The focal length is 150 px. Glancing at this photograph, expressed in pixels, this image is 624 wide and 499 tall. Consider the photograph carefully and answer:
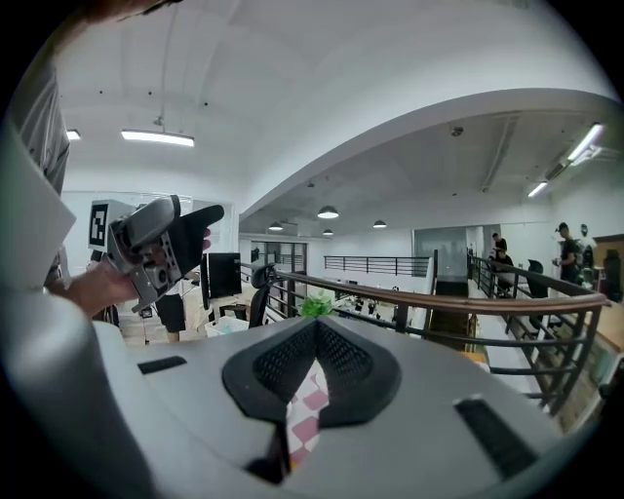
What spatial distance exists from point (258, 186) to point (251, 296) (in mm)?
1925

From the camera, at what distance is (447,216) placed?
4.309 meters

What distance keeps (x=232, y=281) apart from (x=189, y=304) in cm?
51.4

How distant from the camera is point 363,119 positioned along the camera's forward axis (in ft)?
3.016

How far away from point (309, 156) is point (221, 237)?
2868 millimetres

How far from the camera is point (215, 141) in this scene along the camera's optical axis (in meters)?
2.397

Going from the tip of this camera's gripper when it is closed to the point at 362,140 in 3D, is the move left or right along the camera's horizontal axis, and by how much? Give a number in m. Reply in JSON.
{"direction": "right", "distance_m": 0.374}

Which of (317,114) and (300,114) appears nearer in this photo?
(317,114)

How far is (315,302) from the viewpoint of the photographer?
732 mm

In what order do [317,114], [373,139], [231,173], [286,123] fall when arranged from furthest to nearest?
[231,173] > [286,123] > [317,114] > [373,139]

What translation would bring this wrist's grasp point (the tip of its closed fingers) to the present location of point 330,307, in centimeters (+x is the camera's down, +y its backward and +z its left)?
(25.7, -61.0, -7.4)

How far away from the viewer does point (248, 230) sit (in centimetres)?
585.1

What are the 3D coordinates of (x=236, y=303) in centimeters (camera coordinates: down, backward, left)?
(57.8, -132.9, 81.6)

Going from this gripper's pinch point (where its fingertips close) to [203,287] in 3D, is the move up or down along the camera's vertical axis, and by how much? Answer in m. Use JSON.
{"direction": "down", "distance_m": 0.270}

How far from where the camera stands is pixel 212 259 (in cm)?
131.9

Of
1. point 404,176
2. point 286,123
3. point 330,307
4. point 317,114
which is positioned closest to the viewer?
point 330,307

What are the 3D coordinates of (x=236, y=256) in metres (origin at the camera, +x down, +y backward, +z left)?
(0.111, -1.492, 0.881)

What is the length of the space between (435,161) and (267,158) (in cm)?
398.5

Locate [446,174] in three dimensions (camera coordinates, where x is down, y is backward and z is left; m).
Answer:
(-2.148, -3.290, -3.858)

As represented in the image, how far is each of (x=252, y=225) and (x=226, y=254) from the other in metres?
4.954

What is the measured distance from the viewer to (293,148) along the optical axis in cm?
163.1

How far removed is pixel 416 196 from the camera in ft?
16.229

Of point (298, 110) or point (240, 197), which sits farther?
point (240, 197)

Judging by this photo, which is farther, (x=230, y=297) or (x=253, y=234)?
(x=253, y=234)

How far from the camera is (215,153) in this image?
2597mm

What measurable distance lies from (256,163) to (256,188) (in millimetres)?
666

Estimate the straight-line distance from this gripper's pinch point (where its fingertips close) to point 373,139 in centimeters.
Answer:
134.7
